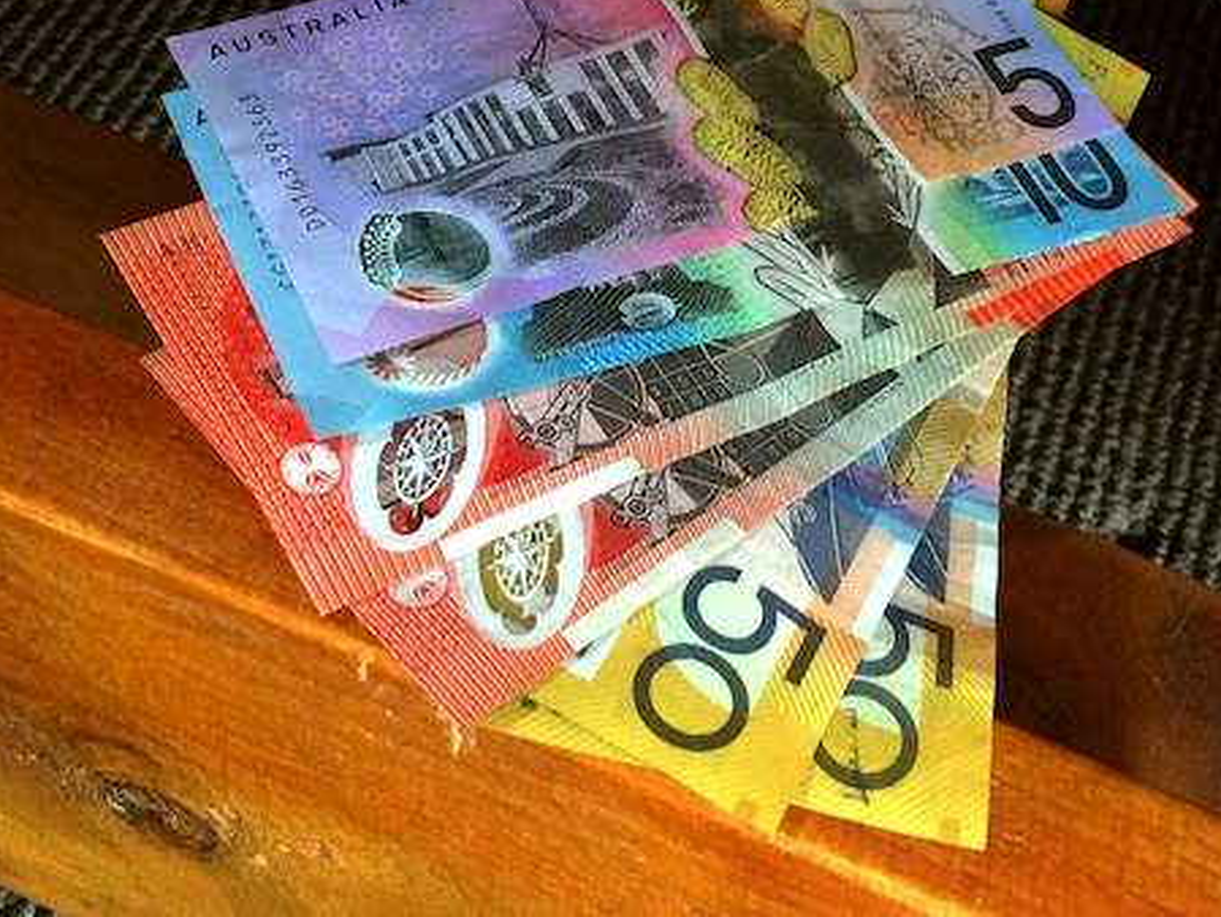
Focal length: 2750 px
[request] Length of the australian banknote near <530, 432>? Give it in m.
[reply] 0.154
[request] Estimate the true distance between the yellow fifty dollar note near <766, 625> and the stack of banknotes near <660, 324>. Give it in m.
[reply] 0.058
